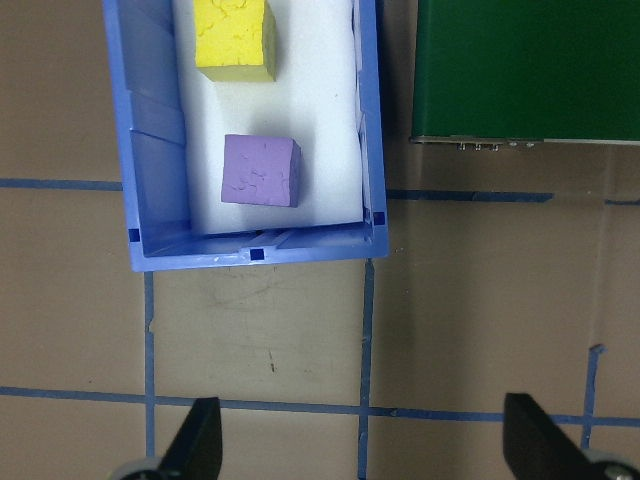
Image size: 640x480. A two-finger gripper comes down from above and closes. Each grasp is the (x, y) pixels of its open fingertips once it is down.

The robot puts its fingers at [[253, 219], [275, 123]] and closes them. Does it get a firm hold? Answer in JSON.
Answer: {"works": false, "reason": "blocked"}

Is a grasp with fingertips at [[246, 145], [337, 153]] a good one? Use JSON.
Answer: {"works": false, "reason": "finger_hits_object"}

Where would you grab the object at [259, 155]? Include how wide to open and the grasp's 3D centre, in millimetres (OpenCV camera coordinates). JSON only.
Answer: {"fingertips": [[219, 168], [305, 174]], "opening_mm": 78, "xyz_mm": [-56, -62, 420]}

